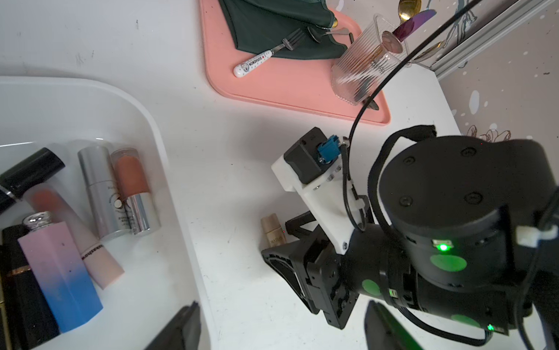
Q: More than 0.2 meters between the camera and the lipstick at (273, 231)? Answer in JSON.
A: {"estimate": true}
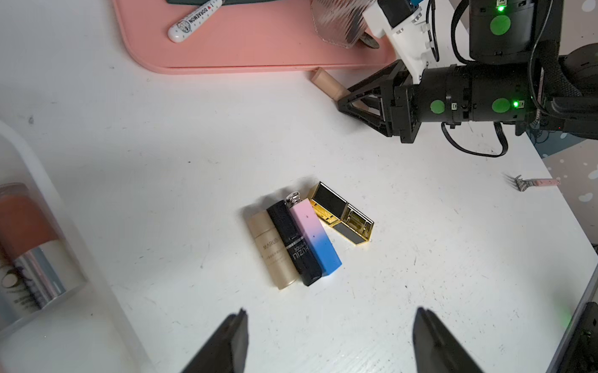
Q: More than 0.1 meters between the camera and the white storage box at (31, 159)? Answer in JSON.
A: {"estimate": true}
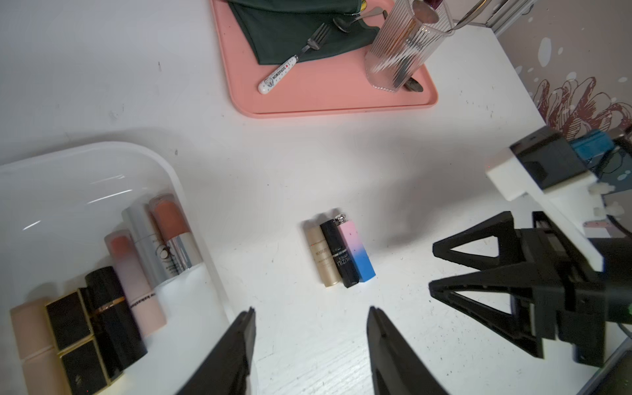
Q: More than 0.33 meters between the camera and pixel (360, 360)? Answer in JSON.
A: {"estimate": false}
